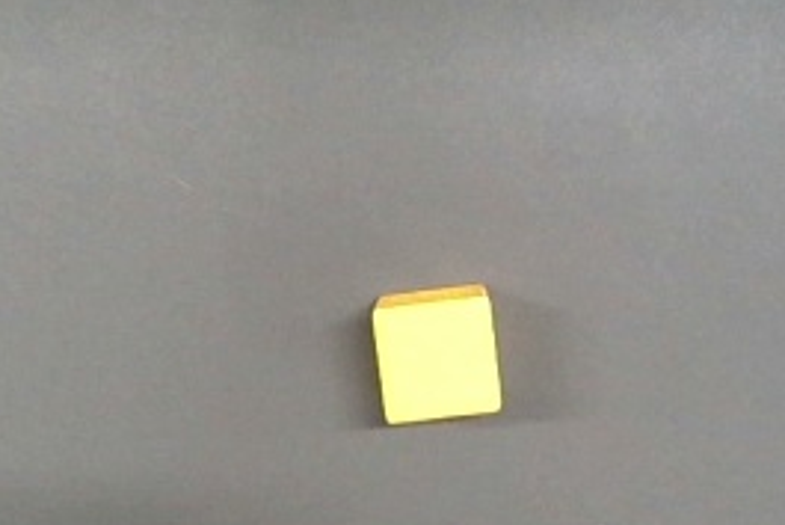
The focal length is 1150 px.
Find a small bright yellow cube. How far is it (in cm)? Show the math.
Pixel: (439, 372)
Opposite edges: (429, 292), (444, 416)
Size in pixels = √((444 - 429)² + (416 - 292)²) = 125 px
Actual size ≈ 5.3 cm
Distance = focal length × actual size / size in pixels = 1150 × 5.3 / 125 = 48.8 cm
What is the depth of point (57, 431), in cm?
55.1
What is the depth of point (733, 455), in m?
0.542
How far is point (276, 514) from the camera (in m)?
0.556
